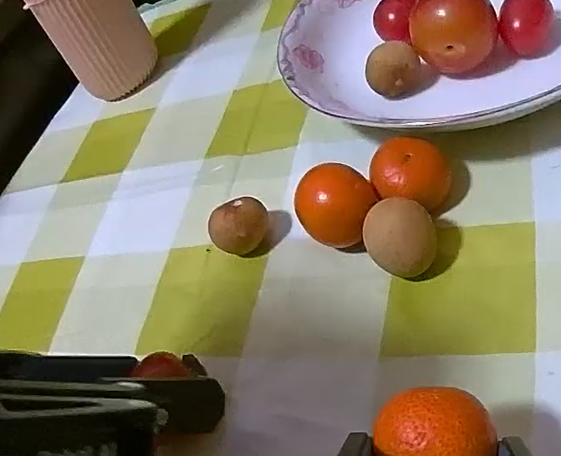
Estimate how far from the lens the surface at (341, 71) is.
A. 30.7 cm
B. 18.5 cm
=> A
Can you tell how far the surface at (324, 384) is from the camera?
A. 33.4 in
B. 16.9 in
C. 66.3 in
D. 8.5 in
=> D
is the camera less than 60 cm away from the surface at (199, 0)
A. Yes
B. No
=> A
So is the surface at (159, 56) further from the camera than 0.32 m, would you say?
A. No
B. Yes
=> B
